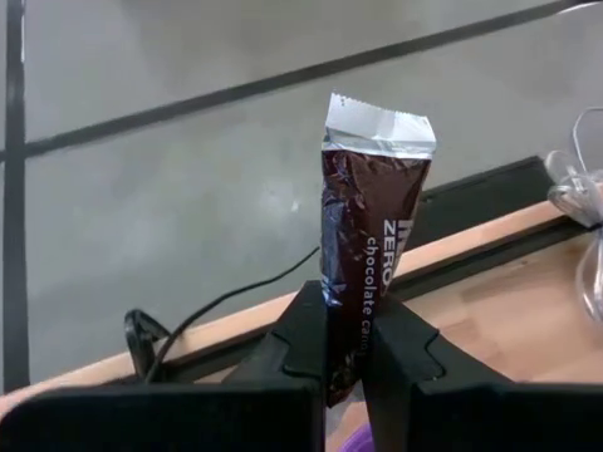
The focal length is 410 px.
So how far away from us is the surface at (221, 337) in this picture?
340 mm
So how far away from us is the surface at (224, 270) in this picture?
1264 mm
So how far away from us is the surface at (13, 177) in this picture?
1468 mm
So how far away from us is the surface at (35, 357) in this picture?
1178 mm
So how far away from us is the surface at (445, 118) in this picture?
1489 mm
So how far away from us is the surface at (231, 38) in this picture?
1744 mm
